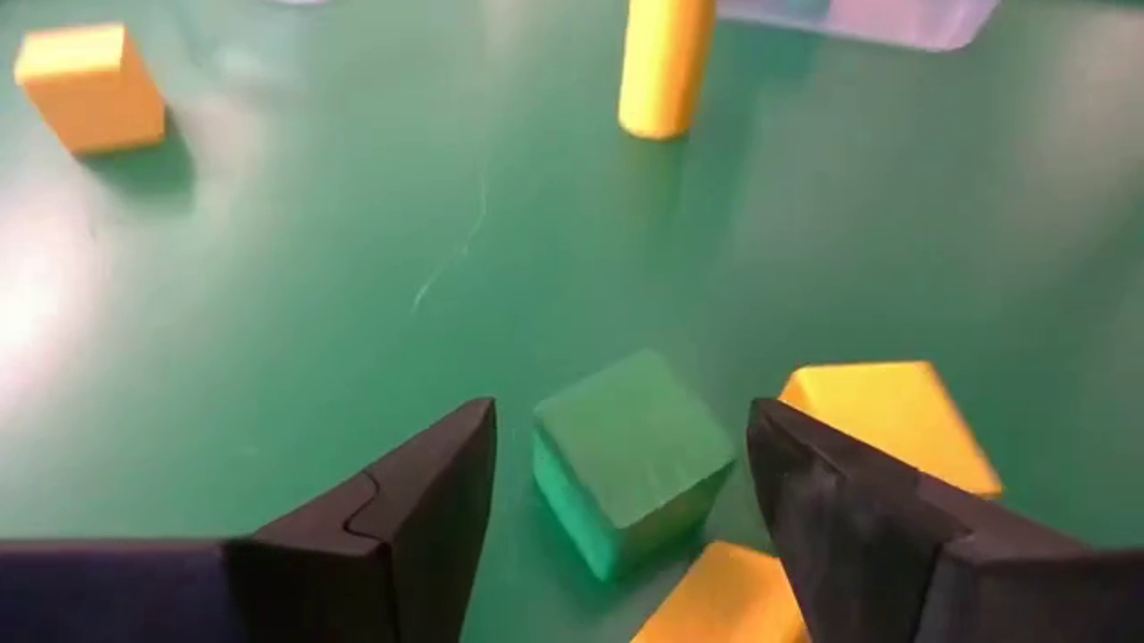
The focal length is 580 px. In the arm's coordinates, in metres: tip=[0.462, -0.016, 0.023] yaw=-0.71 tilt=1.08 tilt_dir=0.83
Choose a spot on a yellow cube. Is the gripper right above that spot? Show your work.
Yellow cube: pixel (728, 606)
Spot straight below the gripper: (629, 428)
Gap right in the image ≈ 0.019 m
Gap up in the image ≈ -0.026 m
Image right, in the arm's axes = (cos(yaw), sin(yaw)) = (cos(-0.71), sin(-0.71)) = (0.758, -0.652)
Image up, in the arm's axes = (-sin(yaw), cos(yaw)) = (0.652, 0.758)
Move = gap right × image right + gap up × image up = 0.019 × (0.758, -0.652) + (-0.026) × (0.652, 0.758) = (-0.003, -0.032) m
Target = tip + move = (0.462, -0.016) + (-0.003, -0.032) = (0.459, -0.048) m
Length of the move = √((-0.003)² + (-0.032)²) = 0.032 m
Lined up (within 0.02 m)? 0.032 ≥ 0.02, so no
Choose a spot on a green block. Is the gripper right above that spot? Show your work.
Green block: pixel (633, 456)
Spot straight below the gripper: (629, 428)
Gap right in the image ≈ 0.000 m
Gap up in the image ≈ -0.006 m
Image right, in the arm's axes = (cos(yaw), sin(yaw)) = (cos(-0.71), sin(-0.71)) = (0.758, -0.652)
Image up, in the arm's axes = (-sin(yaw), cos(yaw)) = (0.652, 0.758)
Move = gap right × image right + gap up × image up = 0.000 × (0.758, -0.652) + (-0.006) × (0.652, 0.758) = (-0.004, -0.005) m
Target = tip + move = (0.462, -0.016) + (-0.004, -0.005) = (0.458, -0.021) m
Length of the move = √((-0.004)² + (-0.005)²) = 0.006 m
Lined up (within 0.02 m)? 0.006 < 0.02, so yes
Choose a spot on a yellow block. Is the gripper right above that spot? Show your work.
Yellow block: pixel (84, 81)
Spot straight below the gripper: (629, 428)
Gap right in the image ≈ -0.176 m
Gap up in the image ≈ 0.135 m
Image right, in the arm's axes = (cos(yaw), sin(yaw)) = (cos(-0.71), sin(-0.71)) = (0.758, -0.652)
Image up, in the arm's axes = (-sin(yaw), cos(yaw)) = (0.652, 0.758)
Move = gap right × image right + gap up × image up = -0.176 × (0.758, -0.652) + 0.135 × (0.652, 0.758) = (-0.045, 0.217) m
Target = tip + move = (0.462, -0.016) + (-0.045, 0.217) = (0.417, 0.201) m
Length of the move = √((-0.045)² + 0.217²) = 0.222 m
Lined up (within 0.02 m)? 0.222 ≥ 0.02, so no
